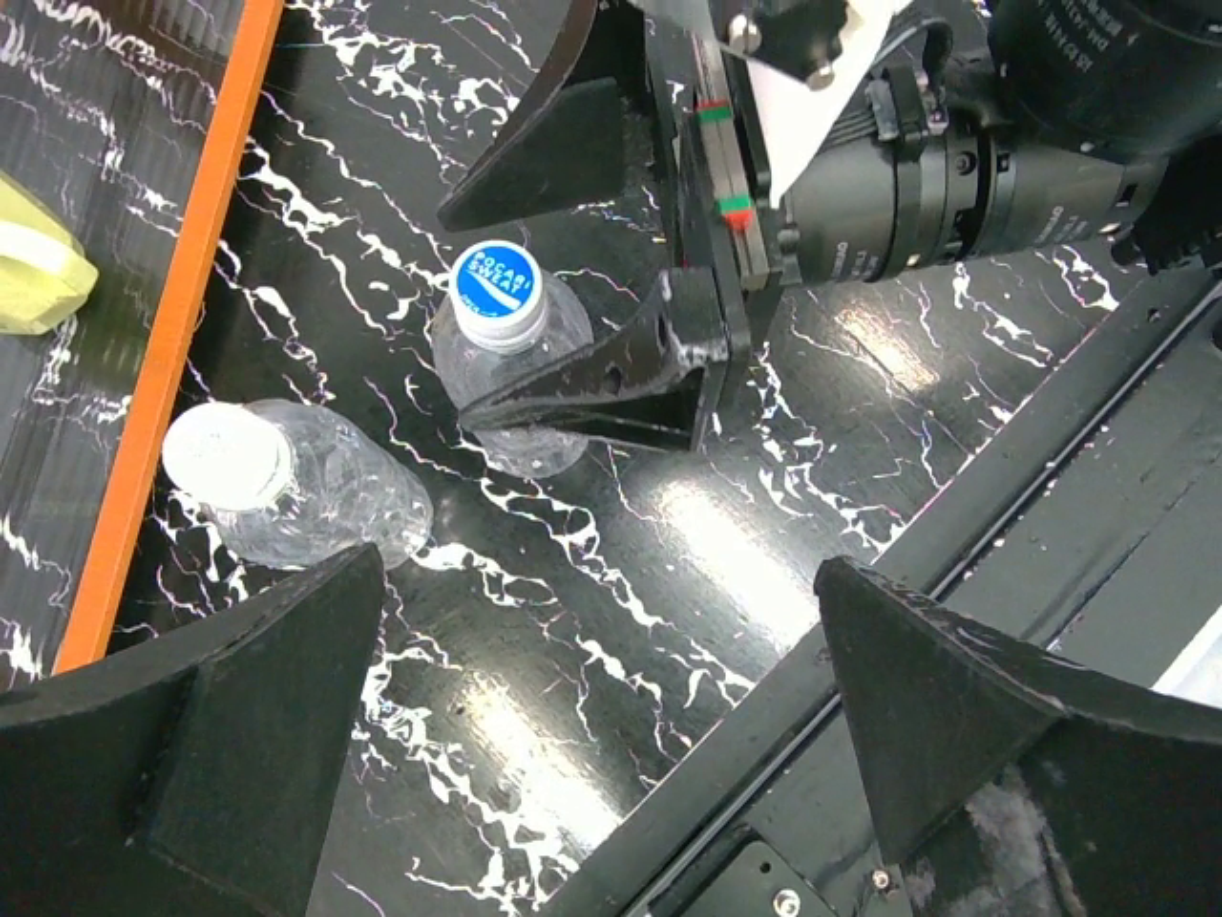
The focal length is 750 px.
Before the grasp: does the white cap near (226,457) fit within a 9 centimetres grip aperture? yes
